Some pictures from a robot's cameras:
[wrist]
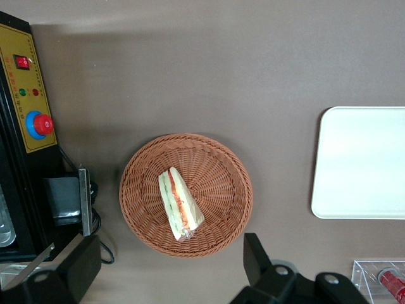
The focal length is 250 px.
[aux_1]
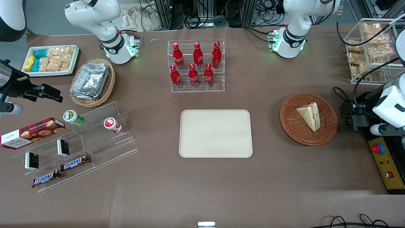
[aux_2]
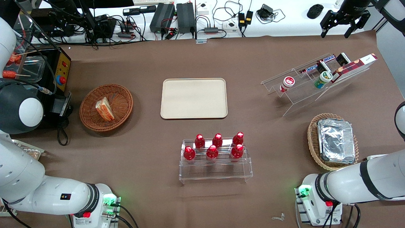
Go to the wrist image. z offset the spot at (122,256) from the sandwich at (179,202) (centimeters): 14
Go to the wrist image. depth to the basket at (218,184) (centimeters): 57
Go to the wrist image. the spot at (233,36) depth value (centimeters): 51
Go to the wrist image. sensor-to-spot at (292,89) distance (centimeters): 53
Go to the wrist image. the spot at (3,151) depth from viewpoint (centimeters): 43
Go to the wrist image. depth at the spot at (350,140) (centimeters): 55
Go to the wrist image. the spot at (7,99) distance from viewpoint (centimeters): 42
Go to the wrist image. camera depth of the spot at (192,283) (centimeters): 66
